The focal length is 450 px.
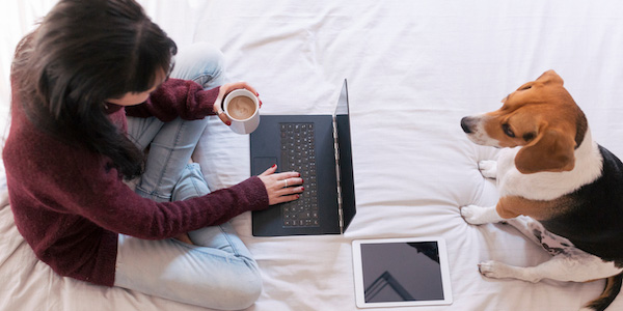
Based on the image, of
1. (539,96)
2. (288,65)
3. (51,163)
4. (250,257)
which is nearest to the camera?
(51,163)

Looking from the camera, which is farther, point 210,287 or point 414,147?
point 414,147

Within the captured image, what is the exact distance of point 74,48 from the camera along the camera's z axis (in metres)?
0.84

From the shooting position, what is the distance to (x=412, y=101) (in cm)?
167

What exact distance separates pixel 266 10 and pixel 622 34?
4.54 ft

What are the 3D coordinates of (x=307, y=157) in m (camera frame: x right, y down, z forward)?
(-0.01, 0.01, 1.56)

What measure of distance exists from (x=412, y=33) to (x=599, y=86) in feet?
2.36

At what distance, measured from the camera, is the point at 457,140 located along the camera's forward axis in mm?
1620

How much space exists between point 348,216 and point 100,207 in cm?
69

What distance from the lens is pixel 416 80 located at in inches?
67.1

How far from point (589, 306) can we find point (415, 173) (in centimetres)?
67

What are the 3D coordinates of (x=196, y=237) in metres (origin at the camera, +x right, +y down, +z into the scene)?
(-0.37, 0.27, 1.46)

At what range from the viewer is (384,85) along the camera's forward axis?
5.55 feet

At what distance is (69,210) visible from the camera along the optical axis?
1106mm

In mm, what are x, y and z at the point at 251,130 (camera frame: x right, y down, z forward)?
(-184, -78, 1392)

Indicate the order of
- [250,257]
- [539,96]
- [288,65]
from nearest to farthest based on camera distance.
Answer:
[539,96], [250,257], [288,65]

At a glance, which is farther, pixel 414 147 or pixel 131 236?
pixel 414 147

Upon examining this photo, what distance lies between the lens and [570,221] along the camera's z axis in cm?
133

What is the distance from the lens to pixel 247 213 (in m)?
1.52

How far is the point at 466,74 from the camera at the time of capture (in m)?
1.71

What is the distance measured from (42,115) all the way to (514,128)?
1157 mm

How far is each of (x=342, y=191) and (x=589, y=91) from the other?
1016 millimetres

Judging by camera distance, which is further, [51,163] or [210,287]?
[210,287]
